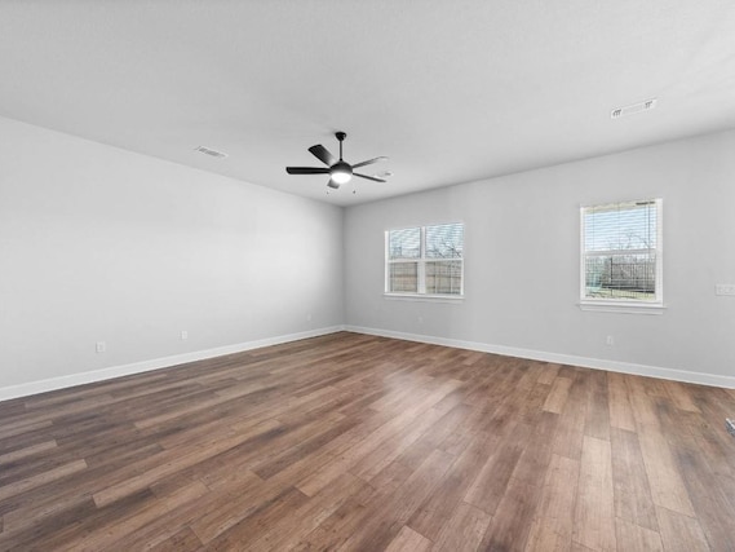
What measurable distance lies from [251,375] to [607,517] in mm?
3860

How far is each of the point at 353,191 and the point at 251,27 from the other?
3954mm

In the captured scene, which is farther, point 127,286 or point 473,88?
point 127,286

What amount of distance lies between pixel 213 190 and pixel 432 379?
4543 millimetres

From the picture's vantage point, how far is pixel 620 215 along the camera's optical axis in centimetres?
408

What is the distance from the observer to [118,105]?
3.21 m

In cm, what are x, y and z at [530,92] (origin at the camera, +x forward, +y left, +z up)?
(273, -151, 169)

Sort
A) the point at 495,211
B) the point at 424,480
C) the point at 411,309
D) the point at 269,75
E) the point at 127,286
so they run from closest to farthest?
the point at 424,480 < the point at 269,75 < the point at 127,286 < the point at 495,211 < the point at 411,309

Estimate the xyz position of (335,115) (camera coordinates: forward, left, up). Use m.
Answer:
(3.22, 0.33, 1.67)

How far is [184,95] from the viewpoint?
9.80 ft

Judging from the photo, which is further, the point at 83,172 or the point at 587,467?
the point at 83,172

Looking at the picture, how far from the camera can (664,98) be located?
9.08ft

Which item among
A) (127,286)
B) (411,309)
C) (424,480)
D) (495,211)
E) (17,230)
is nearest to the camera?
(424,480)

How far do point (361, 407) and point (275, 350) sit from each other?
114 inches

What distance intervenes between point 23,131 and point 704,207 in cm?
799

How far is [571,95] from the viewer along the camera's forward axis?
274 cm

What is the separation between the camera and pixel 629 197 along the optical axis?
3931 mm

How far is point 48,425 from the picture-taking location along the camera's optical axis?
291 cm

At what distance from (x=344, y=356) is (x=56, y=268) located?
3.81 m

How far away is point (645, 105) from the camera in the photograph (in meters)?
2.87

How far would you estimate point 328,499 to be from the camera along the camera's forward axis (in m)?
1.85

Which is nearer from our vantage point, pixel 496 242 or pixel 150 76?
pixel 150 76

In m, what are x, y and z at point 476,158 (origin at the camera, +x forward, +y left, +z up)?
(4.31, -1.57, 1.69)
